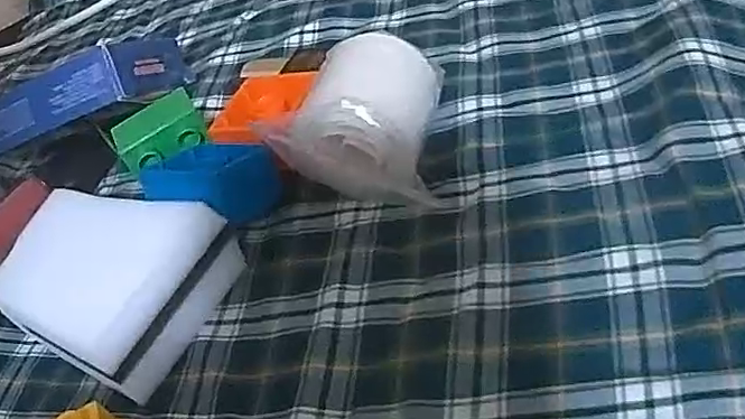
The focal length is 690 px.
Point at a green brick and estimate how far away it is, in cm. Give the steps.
Pixel: (155, 131)
Opposite edges: (117, 157), (199, 110)
Apparent size = √((199 − 117)² + (157 − 110)²) = 95 px
Actual size ≈ 3.3 cm
Distance = focal length × actual size / apparent size = 690 × 3.3 / 95 = 24.0 cm
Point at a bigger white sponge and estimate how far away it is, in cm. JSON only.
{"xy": [115, 289], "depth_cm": 19.1}
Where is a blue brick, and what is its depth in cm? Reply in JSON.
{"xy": [215, 179], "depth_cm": 20.3}
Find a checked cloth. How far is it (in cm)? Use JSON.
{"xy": [506, 301], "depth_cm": 16.4}
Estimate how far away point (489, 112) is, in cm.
21.1
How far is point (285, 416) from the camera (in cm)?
17.2
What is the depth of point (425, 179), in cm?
20.5
